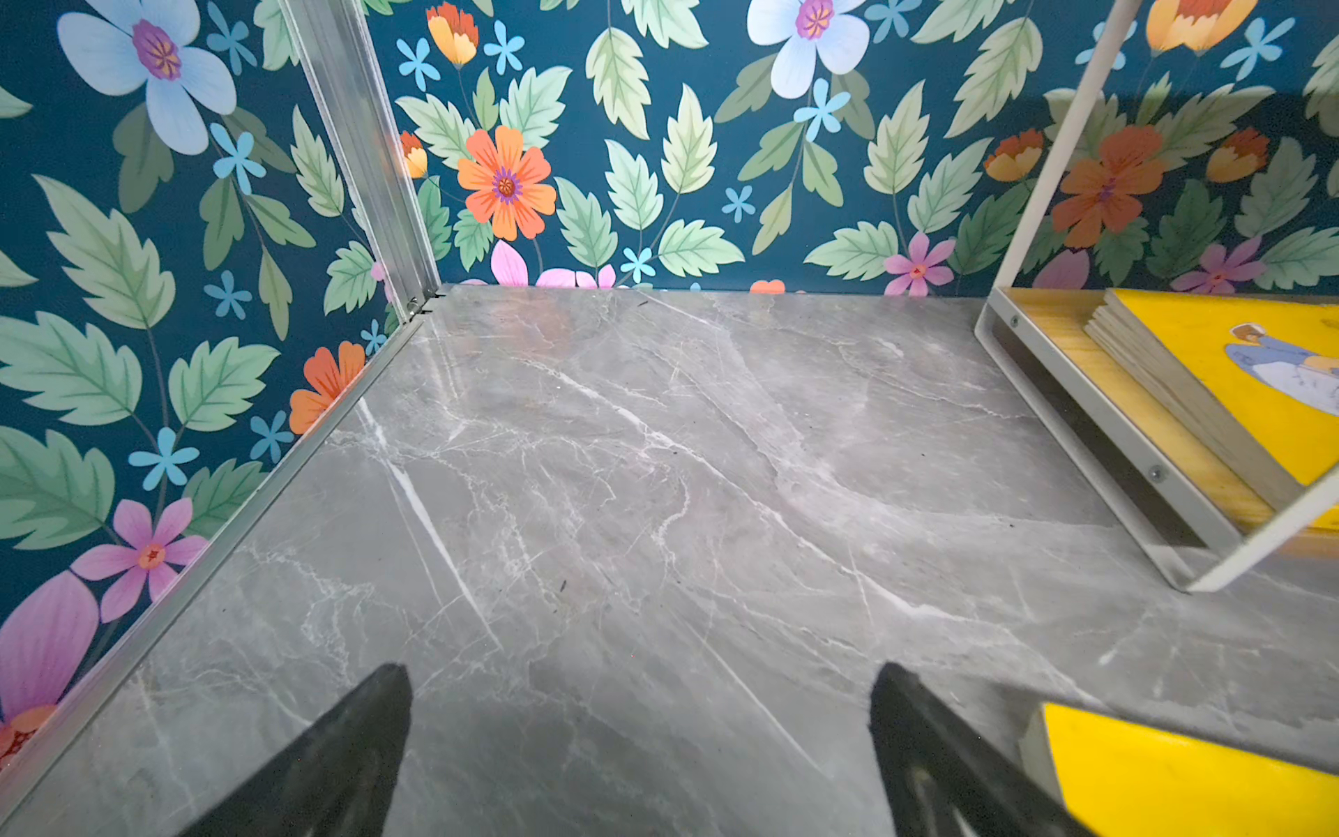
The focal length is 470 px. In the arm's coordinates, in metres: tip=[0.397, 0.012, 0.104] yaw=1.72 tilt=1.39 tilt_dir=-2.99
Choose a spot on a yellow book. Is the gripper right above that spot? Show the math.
Yellow book: at (1137, 780)
Spot straight below the gripper: (644, 836)
Gap right in the image ~ 0.148 m
Gap up in the image ~ 0.005 m
Image right, in the arm's axes = (cos(yaw), sin(yaw)) = (cos(1.72), sin(1.72)) = (-0.149, 0.989)
Image up, in the arm's axes = (-sin(yaw), cos(yaw)) = (-0.989, -0.149)
Move = gap right * image right + gap up * image up = 0.148 * (-0.149, 0.989) + 0.005 * (-0.989, -0.149) = (-0.027, 0.146) m
Target = tip + move = (0.397, 0.012) + (-0.027, 0.146) = (0.370, 0.158) m
Length of the move = sqrt((-0.027)**2 + 0.146**2) = 0.148 m
Lined up (within 0.02 m)? 0.148 >= 0.02, so no
